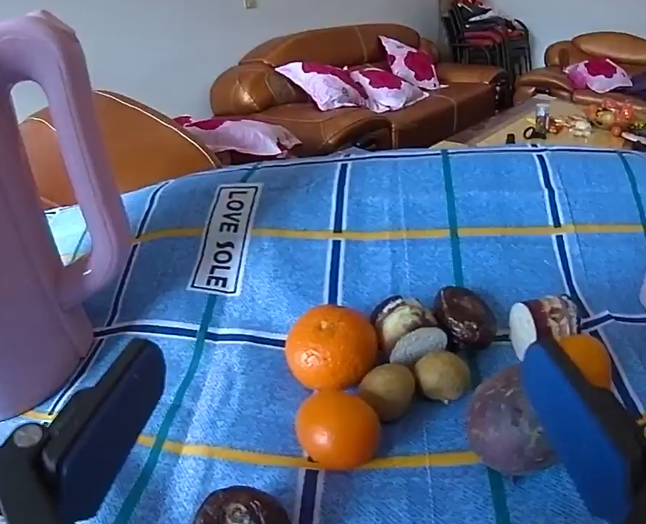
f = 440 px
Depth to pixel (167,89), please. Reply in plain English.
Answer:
Roughly 211 cm from the viewpoint.
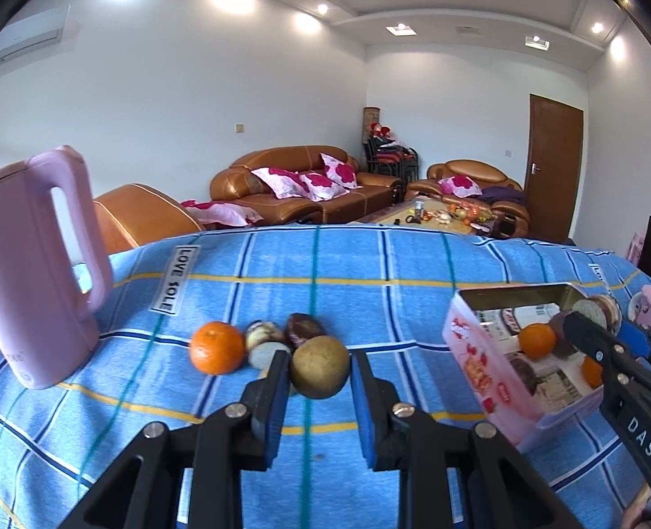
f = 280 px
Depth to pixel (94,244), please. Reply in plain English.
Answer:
Roughly 18 cm from the viewpoint.
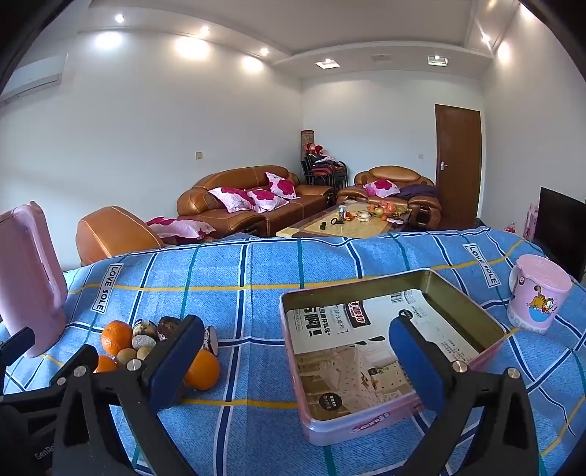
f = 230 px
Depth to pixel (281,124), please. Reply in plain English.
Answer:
Roughly 348 cm from the viewpoint.
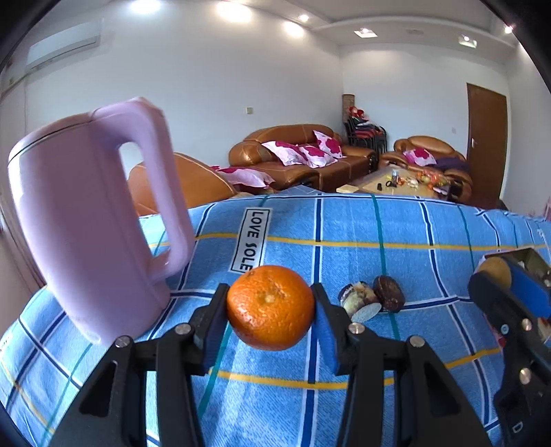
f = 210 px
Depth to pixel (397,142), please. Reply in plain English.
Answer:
Roughly 291 cm from the viewpoint.
